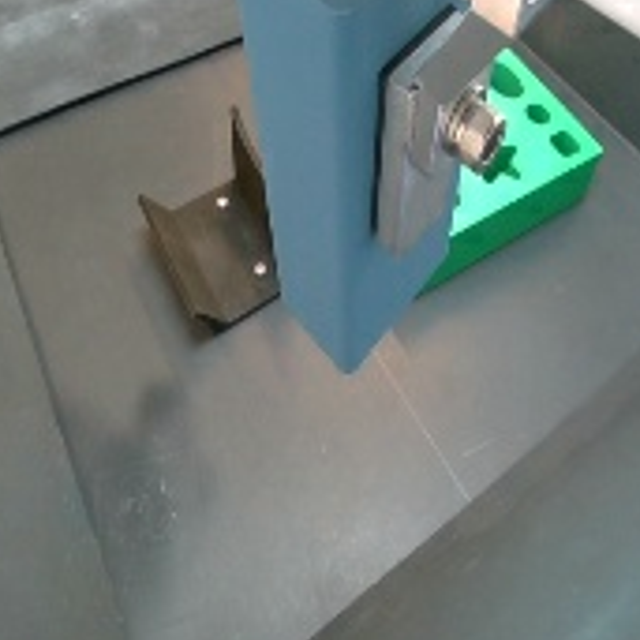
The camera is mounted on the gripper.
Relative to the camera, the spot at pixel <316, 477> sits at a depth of 46 centimetres.
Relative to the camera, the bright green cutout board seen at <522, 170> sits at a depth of 56 centimetres.
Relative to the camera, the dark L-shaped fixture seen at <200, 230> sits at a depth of 56 centimetres.
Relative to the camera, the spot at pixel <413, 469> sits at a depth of 47 centimetres.
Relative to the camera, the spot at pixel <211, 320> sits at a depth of 50 centimetres.
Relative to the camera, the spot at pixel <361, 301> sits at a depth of 15 centimetres.
